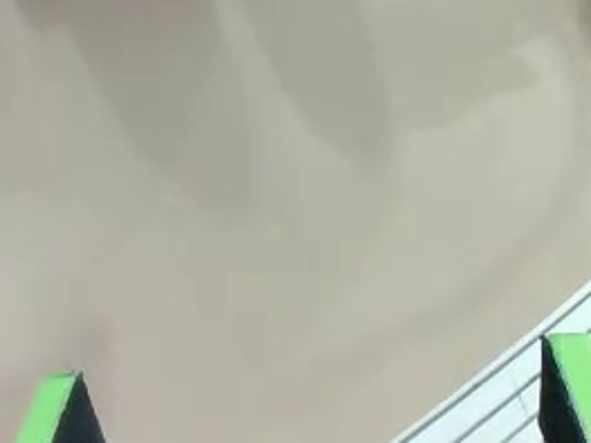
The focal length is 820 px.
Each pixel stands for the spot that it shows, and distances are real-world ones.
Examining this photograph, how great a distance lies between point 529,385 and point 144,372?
419mm

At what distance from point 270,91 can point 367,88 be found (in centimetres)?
6.6

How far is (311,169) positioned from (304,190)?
13 mm

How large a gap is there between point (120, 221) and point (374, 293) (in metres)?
0.16

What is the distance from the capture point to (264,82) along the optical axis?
46.2 centimetres

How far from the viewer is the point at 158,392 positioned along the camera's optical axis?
41.6cm

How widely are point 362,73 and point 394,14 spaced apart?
0.05 metres

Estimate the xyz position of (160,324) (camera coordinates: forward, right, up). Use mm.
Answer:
(421, -70, -54)

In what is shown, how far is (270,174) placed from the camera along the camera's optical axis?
1.503ft

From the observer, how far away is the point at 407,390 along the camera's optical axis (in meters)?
0.49

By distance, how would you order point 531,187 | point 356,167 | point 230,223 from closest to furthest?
1. point 230,223
2. point 356,167
3. point 531,187

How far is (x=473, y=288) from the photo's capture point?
1.697ft

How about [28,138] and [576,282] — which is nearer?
[28,138]

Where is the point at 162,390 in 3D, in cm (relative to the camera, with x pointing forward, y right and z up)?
(41.7, -6.9, -8.8)

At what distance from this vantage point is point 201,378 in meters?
0.43

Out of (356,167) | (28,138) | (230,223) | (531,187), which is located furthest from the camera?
(531,187)

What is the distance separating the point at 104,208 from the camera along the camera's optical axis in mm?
413

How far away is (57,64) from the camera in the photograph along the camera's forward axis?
40.8cm

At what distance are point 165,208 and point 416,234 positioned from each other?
161mm

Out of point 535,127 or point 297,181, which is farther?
point 535,127

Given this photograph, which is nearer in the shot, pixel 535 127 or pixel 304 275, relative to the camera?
pixel 304 275

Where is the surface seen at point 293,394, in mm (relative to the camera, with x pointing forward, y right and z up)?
(452, -1, -97)

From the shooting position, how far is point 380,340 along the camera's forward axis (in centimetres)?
48.0
